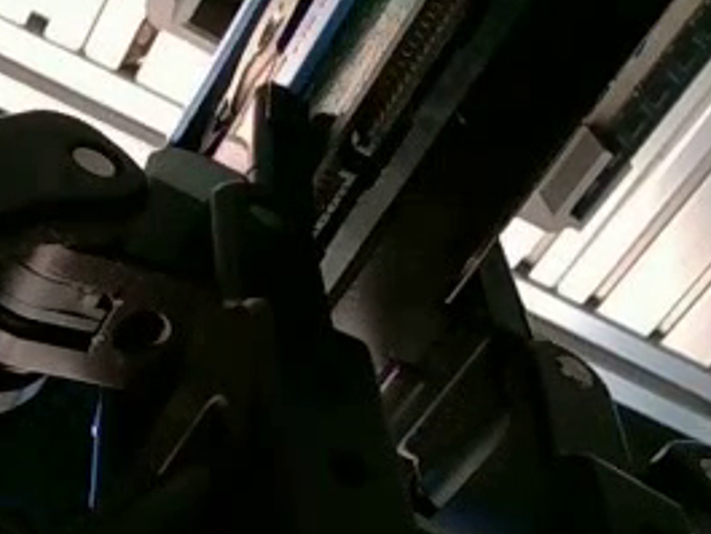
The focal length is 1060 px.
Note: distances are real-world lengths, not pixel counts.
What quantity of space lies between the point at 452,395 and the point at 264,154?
3.8 centimetres

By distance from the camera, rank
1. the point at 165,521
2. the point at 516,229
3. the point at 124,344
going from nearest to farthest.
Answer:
the point at 165,521
the point at 124,344
the point at 516,229

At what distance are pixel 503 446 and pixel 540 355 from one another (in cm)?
1.3

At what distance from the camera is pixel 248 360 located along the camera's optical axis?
0.095m

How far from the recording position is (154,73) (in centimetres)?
42.8

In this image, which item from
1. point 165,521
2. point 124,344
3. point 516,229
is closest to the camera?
point 165,521

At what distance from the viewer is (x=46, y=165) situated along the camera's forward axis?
0.106 m

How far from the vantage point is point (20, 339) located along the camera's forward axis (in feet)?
0.365

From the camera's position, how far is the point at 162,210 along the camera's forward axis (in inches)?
4.75

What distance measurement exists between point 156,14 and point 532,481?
0.334 m

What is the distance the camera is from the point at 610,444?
0.390ft

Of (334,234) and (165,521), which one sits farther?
(334,234)

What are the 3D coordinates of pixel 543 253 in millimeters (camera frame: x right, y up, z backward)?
(85, 6, -494)

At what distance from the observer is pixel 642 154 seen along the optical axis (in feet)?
1.552

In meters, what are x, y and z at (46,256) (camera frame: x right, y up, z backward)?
(-0.032, 0.001, -0.107)

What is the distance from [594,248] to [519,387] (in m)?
0.379

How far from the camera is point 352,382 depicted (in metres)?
0.097

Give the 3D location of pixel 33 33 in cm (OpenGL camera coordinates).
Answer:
(-12.8, 9.3, -41.4)

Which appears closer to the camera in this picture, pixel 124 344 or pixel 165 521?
pixel 165 521

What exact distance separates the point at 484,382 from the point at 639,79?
0.337 m

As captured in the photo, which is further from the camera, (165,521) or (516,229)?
(516,229)

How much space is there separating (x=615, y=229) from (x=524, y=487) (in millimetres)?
392

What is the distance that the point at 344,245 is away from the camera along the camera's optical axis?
132mm
